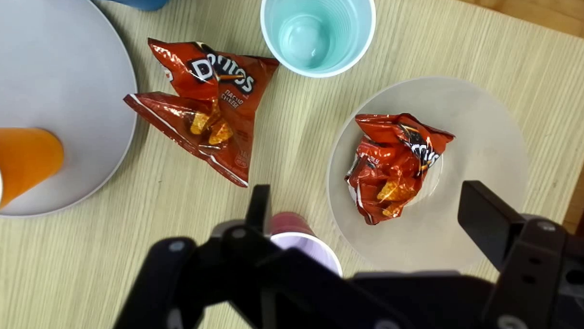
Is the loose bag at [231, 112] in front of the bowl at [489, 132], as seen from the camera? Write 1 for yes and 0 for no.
1
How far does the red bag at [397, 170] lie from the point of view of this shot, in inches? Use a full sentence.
The depth of the red bag at [397, 170] is 15.0 in.
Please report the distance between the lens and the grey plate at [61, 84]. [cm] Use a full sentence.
Relative to the camera, the grey plate at [61, 84] sits at a depth of 38.6 cm.
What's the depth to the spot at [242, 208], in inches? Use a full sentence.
Looking through the camera, the spot at [242, 208] is about 16.7 in away.
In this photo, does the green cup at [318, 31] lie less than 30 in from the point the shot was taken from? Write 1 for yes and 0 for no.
1
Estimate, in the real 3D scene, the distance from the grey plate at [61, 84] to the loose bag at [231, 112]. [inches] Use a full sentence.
Between the grey plate at [61, 84] and the loose bag at [231, 112], the distance is 7.9 in.
